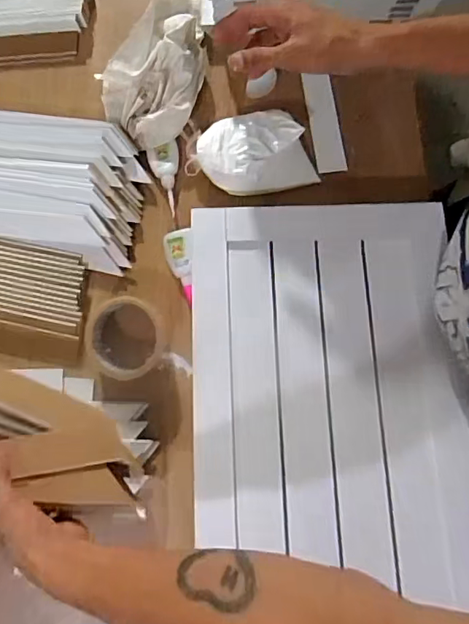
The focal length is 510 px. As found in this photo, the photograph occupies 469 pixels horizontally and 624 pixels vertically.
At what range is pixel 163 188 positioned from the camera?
0.637 meters

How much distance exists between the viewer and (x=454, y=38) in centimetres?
42.9

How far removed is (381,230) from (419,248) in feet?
0.134

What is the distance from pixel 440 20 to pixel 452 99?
8.25 inches

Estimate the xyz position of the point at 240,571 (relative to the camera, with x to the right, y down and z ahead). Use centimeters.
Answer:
(-0.2, 17.3, 42.6)

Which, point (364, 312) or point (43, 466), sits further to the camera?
point (364, 312)

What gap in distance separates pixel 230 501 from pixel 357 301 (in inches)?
9.55

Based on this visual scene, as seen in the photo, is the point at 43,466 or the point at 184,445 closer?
the point at 43,466

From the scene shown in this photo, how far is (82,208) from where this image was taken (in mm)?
602

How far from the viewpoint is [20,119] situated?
24.23 inches

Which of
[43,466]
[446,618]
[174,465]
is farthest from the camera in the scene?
[174,465]

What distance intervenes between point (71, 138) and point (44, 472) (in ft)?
1.262

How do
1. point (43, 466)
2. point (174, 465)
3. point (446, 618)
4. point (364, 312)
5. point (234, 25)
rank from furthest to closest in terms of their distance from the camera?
point (174, 465) > point (364, 312) > point (43, 466) > point (234, 25) > point (446, 618)

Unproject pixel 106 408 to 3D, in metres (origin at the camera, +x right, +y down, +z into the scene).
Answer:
(-0.155, 0.105, 0.629)

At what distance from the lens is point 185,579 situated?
0.435 meters

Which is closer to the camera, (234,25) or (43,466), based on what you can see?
(234,25)

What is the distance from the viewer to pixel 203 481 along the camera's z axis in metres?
0.595

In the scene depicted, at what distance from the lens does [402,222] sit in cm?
57.8

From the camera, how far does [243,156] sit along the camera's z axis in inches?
23.43

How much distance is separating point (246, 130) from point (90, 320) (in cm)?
30.2

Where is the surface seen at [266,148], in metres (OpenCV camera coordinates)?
(0.038, -0.198, 0.595)

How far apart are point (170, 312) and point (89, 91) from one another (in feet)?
1.038

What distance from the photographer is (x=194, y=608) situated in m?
0.417
